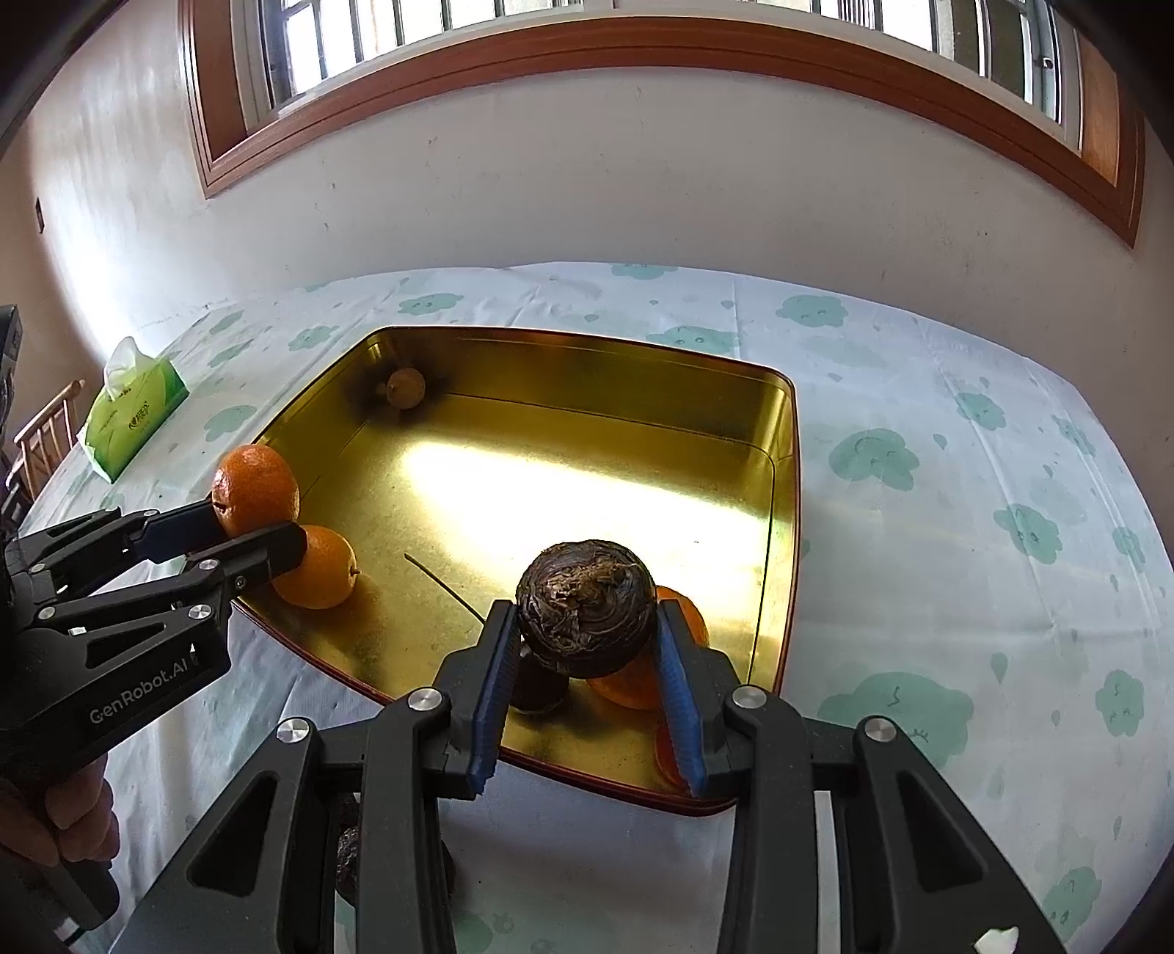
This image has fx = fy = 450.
Would a hand coming straight in from the right edge of the frame pass the dark fruit located at column 588, row 594's horizontal position before reaching the orange fruit located at column 254, row 485's? Answer: yes
If a scanner read the photo column by column starting from the right, which would it reach first: the orange fruit located at column 254, row 485 or the dark fruit located at column 588, row 594? Answer: the dark fruit
